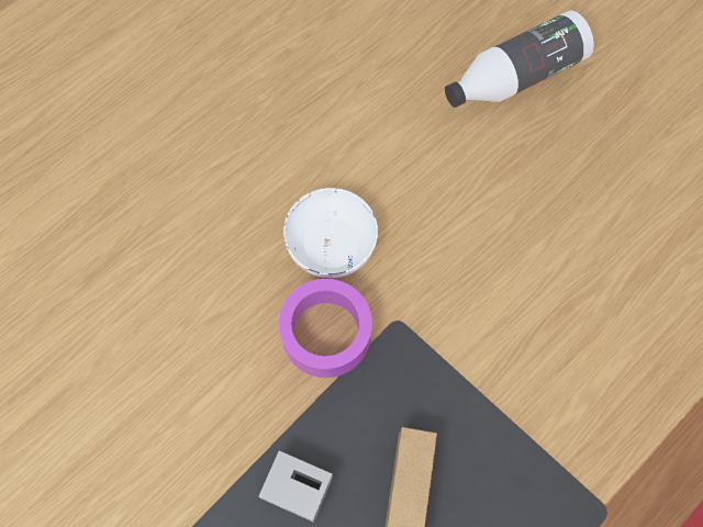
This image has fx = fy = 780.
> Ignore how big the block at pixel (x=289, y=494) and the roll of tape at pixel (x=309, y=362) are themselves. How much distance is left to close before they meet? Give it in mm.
95 mm.
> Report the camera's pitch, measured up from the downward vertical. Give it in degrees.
20°.
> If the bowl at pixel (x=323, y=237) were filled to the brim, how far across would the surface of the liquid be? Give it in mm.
107 mm.
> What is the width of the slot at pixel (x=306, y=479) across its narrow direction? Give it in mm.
10 mm.
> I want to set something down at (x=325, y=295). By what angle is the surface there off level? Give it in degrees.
89°.
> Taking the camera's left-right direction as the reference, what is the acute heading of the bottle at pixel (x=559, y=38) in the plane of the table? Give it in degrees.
29°.
